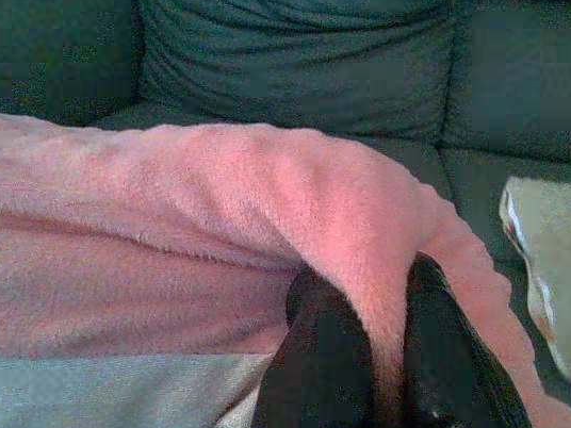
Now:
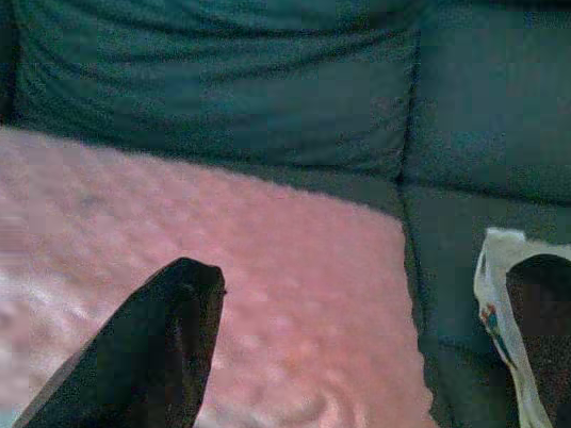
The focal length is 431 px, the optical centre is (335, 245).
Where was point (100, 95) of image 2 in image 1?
[209, 81]
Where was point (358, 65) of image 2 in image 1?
[407, 52]
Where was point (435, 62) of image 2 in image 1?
[468, 48]
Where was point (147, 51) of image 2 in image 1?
[246, 46]
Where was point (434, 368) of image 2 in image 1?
hidden
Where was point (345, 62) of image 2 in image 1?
[397, 50]
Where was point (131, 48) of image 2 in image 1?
[234, 44]
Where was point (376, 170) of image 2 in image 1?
[420, 137]
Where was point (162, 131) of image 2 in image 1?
[254, 108]
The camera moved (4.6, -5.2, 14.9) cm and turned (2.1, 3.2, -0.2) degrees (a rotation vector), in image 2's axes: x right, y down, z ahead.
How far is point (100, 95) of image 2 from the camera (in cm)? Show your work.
Match in image 1: (209, 81)
Lens distortion: small
With the camera's turn undone = (209, 81) rotated by (-2.1, -3.2, 0.2) degrees = (185, 96)
Parallax in x = 185 - 100 = 85 px
Pixels from centre = 185 - 335 = -150 px
Depth = (focal length * move right - pixels from centre * move ahead) / parallax = (431 * 4.6 - (-150) * 14.9) / 85 = (1982.6 - (-2235)) / 85 = 4217.6 / 85 = 49.6 cm
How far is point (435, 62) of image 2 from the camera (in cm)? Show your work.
Match in image 1: (468, 48)
Lens distortion: small
With the camera's turn undone = (468, 48) rotated by (-2.1, -3.2, 0.2) degrees = (441, 70)
Parallax in y = 70 - 62 = 8 px, too small to triangulate
Depth by eye ≈ 53.6 cm
